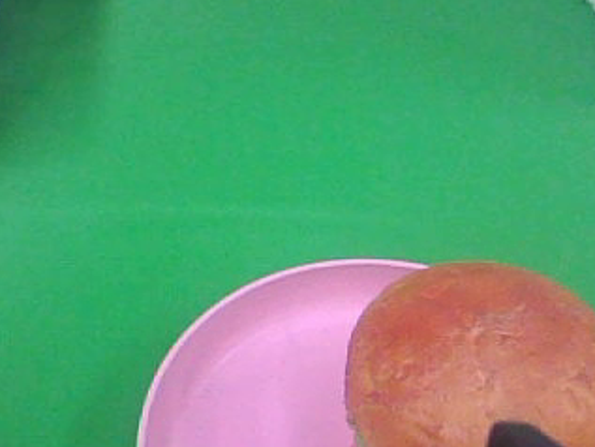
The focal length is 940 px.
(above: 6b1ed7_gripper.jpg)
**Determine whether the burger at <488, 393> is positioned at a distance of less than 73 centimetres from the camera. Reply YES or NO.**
YES

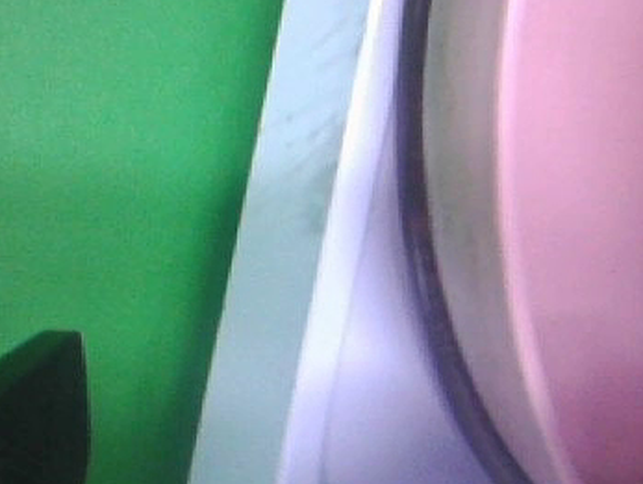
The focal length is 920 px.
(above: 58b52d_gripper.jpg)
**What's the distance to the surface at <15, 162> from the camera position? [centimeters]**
Approximately 17.4 centimetres

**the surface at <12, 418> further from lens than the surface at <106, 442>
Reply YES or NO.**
NO

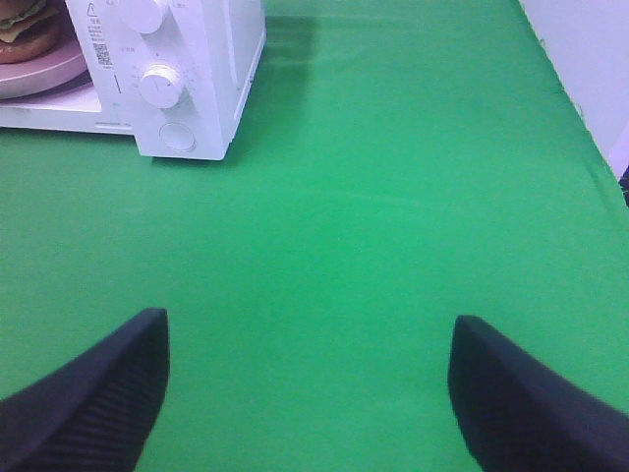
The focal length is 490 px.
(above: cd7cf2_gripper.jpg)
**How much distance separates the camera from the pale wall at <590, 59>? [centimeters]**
Approximately 60.7 centimetres

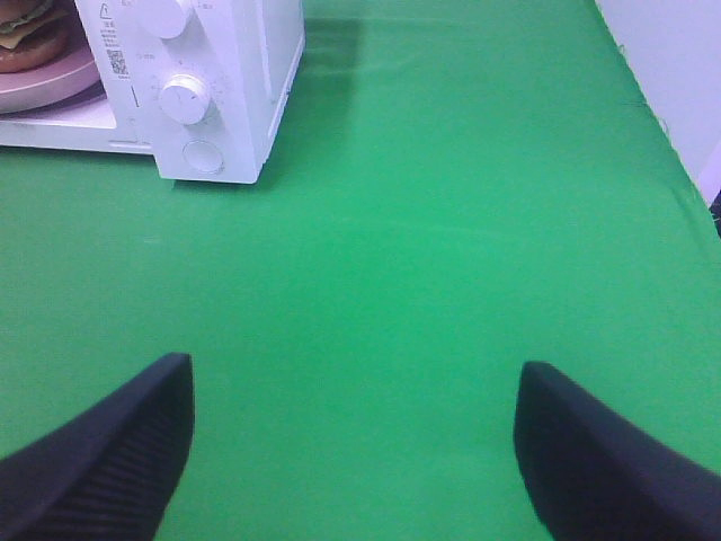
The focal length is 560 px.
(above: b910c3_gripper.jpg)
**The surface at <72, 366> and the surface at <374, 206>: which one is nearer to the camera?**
The surface at <72, 366>

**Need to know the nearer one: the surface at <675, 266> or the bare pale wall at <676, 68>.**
The surface at <675, 266>

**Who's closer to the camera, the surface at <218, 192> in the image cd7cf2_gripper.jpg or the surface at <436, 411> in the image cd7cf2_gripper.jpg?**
The surface at <436, 411> in the image cd7cf2_gripper.jpg

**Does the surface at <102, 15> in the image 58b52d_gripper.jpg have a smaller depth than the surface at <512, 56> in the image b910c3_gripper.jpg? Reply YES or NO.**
YES

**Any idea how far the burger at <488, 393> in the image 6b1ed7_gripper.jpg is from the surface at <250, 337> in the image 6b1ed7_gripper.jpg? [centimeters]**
Approximately 14.5 centimetres

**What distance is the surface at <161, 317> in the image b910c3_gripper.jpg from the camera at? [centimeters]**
Approximately 43.7 centimetres

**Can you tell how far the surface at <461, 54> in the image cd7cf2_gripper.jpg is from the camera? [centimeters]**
Approximately 71.8 centimetres

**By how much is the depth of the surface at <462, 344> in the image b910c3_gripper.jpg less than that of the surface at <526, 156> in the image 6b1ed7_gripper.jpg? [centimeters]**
14.8 centimetres

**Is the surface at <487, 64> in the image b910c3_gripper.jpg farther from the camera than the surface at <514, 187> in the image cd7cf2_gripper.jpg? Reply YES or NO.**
YES

